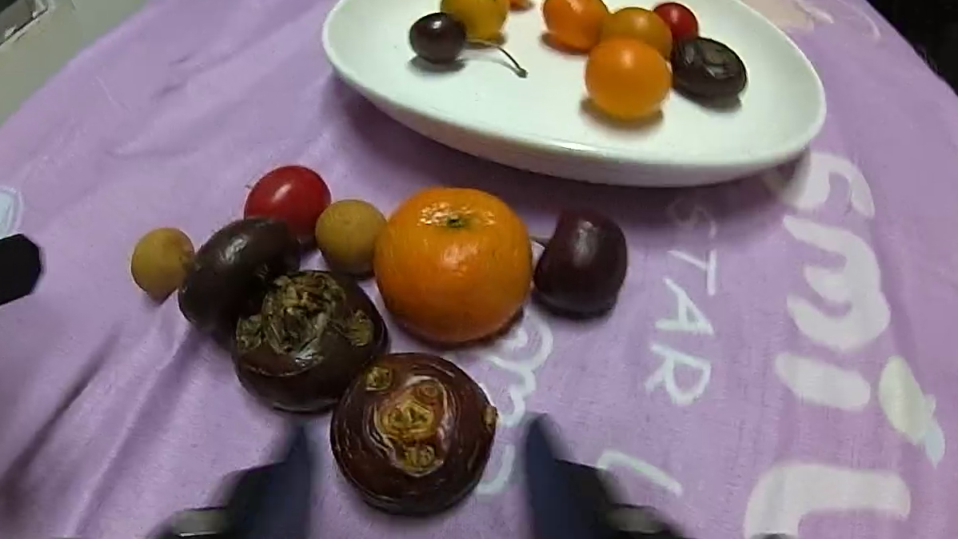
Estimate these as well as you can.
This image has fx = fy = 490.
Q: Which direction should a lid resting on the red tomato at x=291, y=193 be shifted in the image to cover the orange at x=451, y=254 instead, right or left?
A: Right.
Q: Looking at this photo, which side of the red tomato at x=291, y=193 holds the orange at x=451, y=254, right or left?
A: Right.
